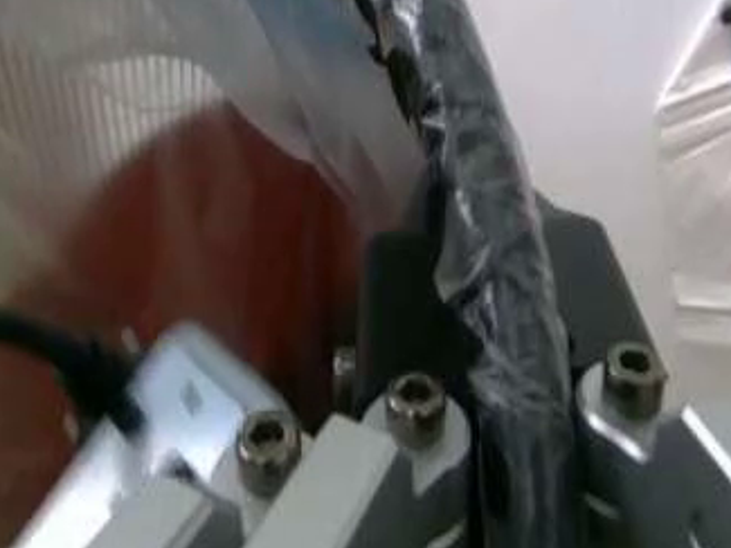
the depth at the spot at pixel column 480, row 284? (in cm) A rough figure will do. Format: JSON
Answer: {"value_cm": 10}
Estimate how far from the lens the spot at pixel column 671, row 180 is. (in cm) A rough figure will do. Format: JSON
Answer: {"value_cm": 42}
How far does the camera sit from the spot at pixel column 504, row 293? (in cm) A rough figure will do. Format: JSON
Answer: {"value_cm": 10}
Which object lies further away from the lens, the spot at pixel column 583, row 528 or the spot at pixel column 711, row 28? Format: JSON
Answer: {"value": "spot at pixel column 711, row 28"}
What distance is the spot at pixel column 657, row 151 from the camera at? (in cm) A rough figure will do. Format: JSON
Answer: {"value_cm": 42}
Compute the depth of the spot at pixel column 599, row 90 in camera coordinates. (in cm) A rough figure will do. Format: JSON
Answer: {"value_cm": 45}
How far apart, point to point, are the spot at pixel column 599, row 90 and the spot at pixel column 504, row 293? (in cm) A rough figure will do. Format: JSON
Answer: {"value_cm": 38}
